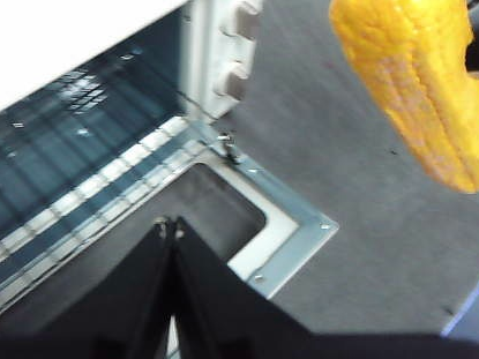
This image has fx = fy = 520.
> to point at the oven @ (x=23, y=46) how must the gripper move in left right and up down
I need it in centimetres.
9.6 to the left / 0.3 up
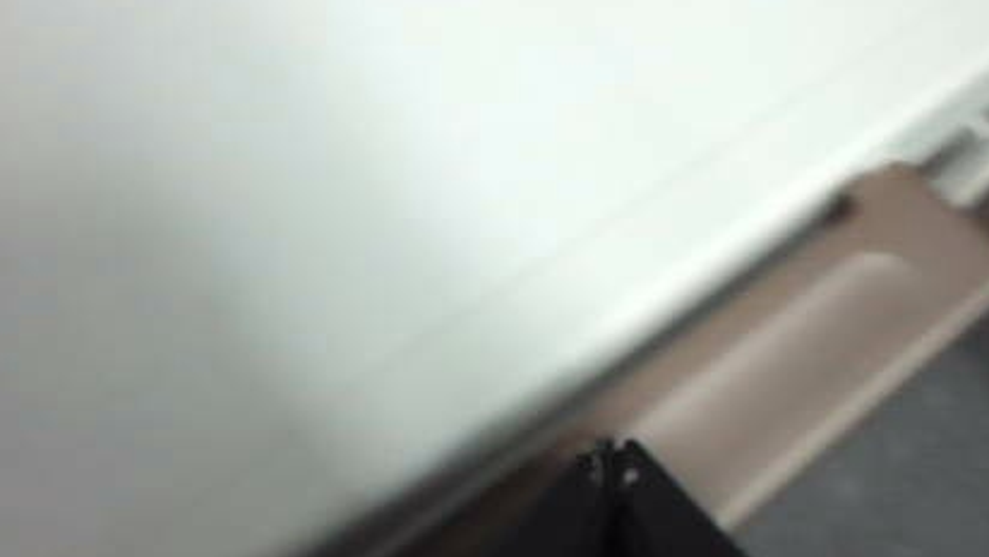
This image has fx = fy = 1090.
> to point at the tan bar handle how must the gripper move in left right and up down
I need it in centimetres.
3.2 to the right / 0.8 up
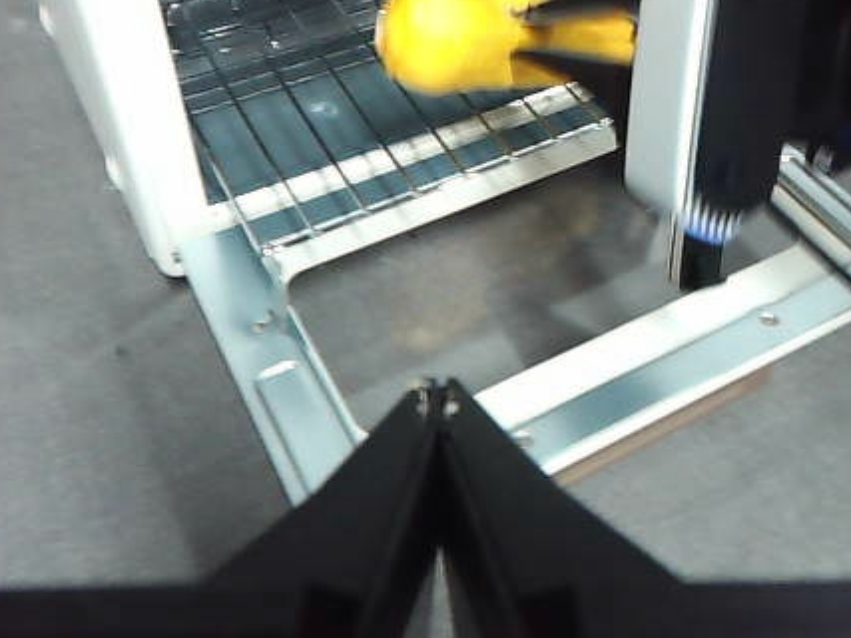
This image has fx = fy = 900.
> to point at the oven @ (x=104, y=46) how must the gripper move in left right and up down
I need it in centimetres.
11.0 to the left / 2.2 up
